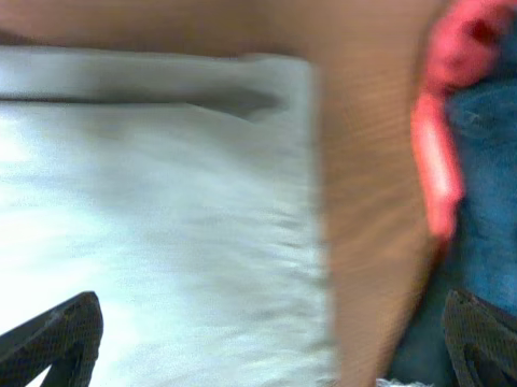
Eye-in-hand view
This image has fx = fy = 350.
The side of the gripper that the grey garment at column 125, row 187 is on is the left.
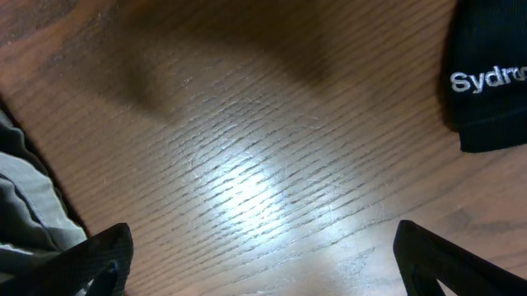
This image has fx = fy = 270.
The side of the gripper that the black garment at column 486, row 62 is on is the right.
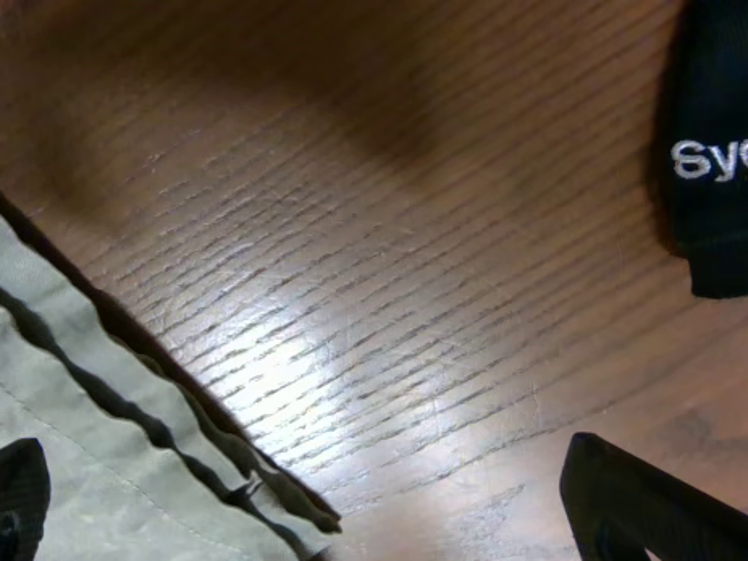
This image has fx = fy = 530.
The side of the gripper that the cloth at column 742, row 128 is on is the right.
